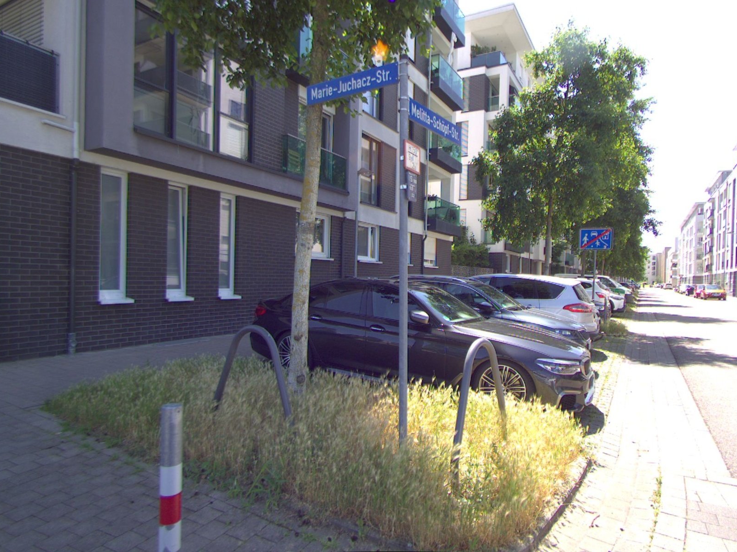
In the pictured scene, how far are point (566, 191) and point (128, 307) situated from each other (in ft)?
39.4

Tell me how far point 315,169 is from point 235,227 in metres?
6.67

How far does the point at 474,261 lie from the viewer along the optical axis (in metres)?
26.2

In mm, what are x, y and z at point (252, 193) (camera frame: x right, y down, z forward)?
(-2703, -1850, 10826)

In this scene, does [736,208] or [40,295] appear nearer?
[40,295]

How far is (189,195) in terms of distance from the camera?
9510 millimetres

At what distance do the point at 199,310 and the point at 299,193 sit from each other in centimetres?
629

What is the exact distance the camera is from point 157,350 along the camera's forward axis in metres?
7.79

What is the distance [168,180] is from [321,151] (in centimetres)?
601

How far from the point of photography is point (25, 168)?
7.09m

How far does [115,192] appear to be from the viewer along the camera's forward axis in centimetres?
834

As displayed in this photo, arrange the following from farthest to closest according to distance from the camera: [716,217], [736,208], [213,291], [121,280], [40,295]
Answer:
[716,217] → [736,208] → [213,291] → [121,280] → [40,295]

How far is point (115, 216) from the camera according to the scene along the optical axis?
27.4ft

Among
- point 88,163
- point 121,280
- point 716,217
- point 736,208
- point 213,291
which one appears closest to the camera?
point 88,163

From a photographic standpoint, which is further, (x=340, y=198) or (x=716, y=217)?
(x=716, y=217)

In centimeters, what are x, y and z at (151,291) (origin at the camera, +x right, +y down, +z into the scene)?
(-405, 28, 878)

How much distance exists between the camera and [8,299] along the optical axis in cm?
691

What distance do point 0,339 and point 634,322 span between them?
1732 centimetres

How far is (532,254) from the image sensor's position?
37416 millimetres

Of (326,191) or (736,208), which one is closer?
(326,191)

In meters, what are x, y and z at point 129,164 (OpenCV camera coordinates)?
(-4.23, -1.91, 8.36)

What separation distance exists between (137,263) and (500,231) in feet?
40.2

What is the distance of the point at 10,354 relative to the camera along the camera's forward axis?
6956mm
